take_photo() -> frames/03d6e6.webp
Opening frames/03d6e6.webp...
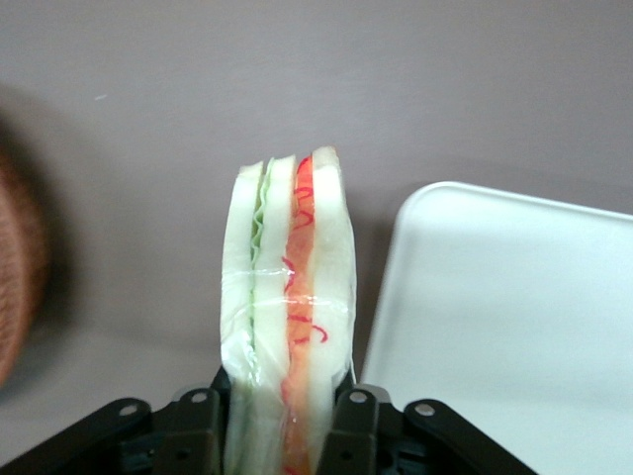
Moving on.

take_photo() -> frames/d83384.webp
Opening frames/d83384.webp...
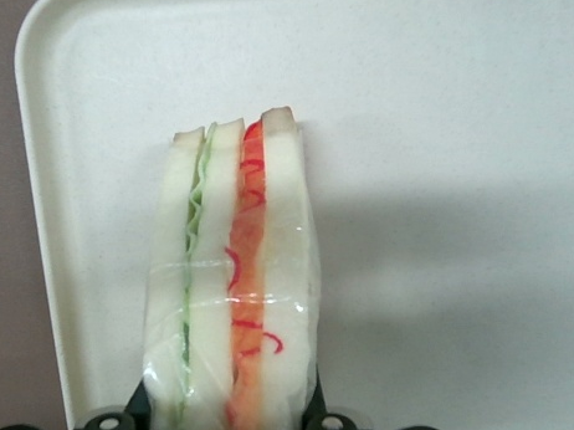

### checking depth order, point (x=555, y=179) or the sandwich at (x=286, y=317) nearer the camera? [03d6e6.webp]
The sandwich at (x=286, y=317) is nearer the lens.

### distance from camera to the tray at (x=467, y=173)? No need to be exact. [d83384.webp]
Looks like 201 mm.

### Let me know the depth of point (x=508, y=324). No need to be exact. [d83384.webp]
Roughly 211 mm.

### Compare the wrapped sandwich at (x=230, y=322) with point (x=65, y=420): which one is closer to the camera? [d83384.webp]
It's the wrapped sandwich at (x=230, y=322).

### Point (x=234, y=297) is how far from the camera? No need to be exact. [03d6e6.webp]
126 mm.

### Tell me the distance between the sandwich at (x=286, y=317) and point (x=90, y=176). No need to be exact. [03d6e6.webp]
roughly 260 mm

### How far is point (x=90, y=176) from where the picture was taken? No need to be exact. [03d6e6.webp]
About 302 mm from the camera.

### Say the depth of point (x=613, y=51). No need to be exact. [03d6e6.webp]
Roughly 258 mm.

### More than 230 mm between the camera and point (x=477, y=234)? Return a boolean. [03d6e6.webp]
true

